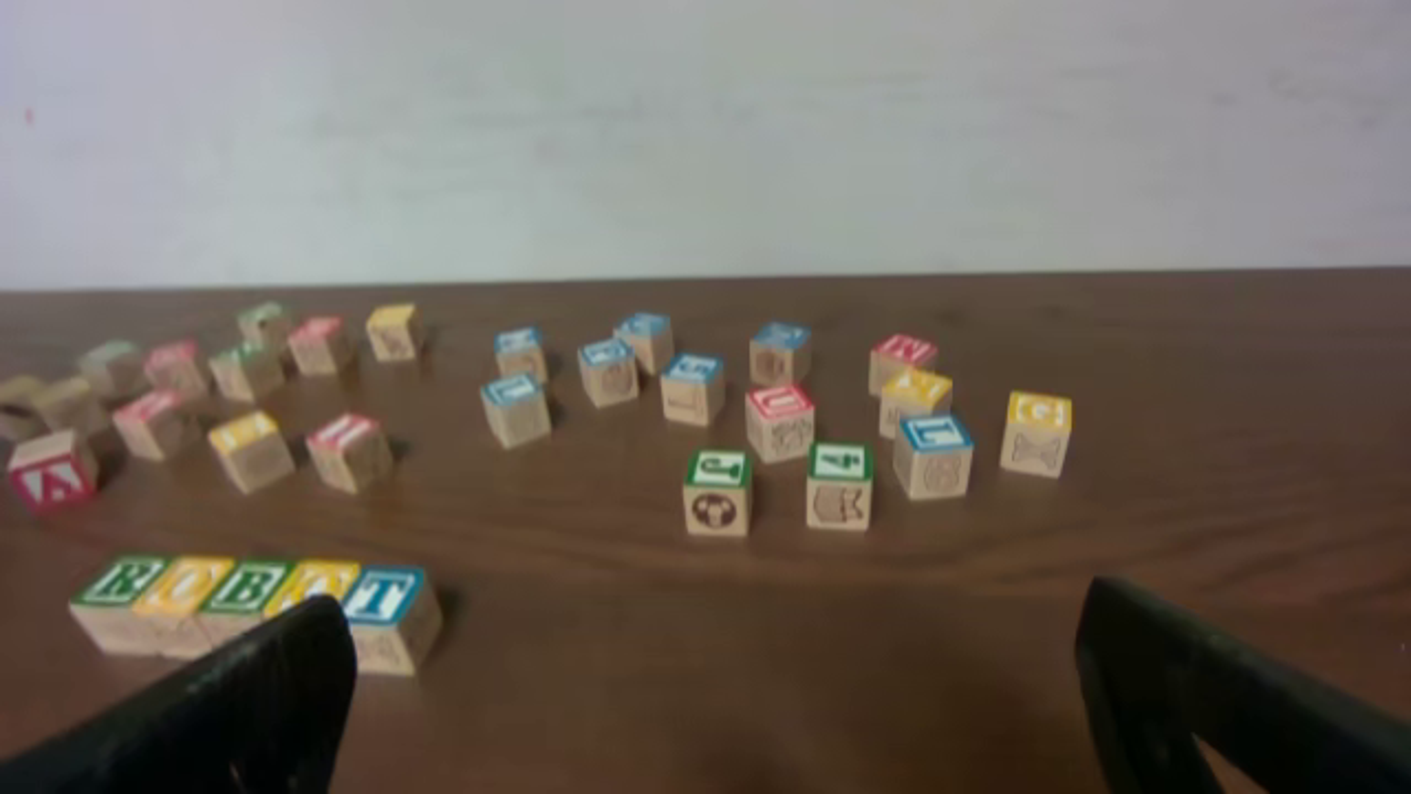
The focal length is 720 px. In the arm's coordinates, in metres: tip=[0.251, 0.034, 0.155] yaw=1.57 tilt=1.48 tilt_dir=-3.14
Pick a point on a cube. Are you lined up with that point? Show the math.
Cube: pixel (717, 473)
Spot straight below the gripper: below the picture
Offset right in the picture ≈ -0.002 m
Offset up in the picture ≈ 0.216 m
Picture right, in the arm's axes = (cos(yaw), sin(yaw)) = (cos(1.57), sin(1.57)) = (0.001, 1.000)
Picture up, in the arm's axes = (-sin(yaw), cos(yaw)) = (-1.000, 0.001)
Move = offset right * picture right + offset up * picture up = -0.002 * (0.001, 1.000) + 0.216 * (-1.000, 0.001) = (-0.216, -0.002) m
Target = tip + move = (0.251, 0.034) + (-0.216, -0.002) = (0.035, 0.032) m
Length of the move = sqrt((-0.216)^2 + (-0.002)^2) = 0.216 m
Lined up (within 0.02 m)? 0.216 >= 0.02, so no
